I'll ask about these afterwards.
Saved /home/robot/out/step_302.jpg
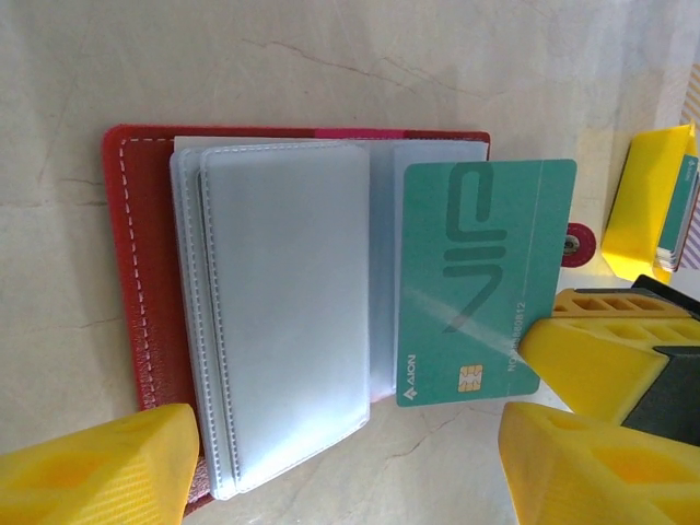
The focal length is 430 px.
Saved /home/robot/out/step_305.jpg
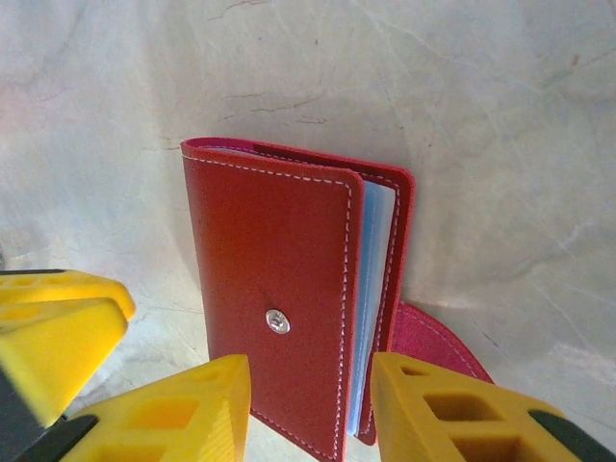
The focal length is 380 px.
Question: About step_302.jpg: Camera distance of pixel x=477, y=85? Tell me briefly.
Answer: 188 mm from the camera.

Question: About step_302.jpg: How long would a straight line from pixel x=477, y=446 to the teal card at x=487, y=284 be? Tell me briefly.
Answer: Straight line: 159 mm.

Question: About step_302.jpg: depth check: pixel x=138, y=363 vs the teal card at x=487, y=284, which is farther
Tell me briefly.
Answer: Looks like the teal card at x=487, y=284.

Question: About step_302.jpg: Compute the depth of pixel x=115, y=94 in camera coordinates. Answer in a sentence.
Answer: It's about 91 mm away.

